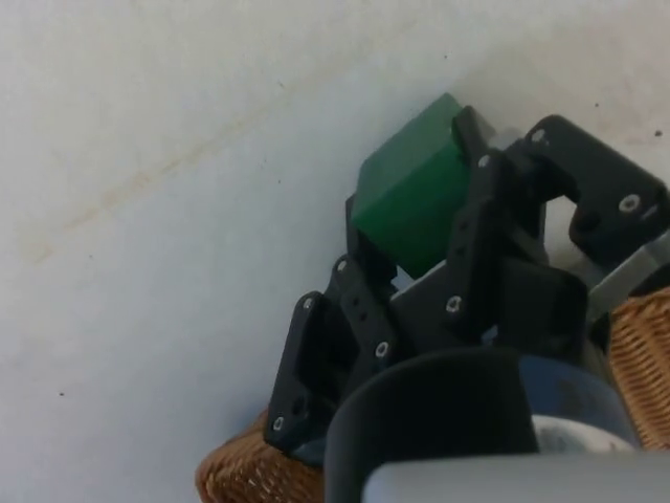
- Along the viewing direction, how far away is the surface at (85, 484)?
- 49 cm
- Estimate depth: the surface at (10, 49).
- 30 cm
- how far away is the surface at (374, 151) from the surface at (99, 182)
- 14 cm
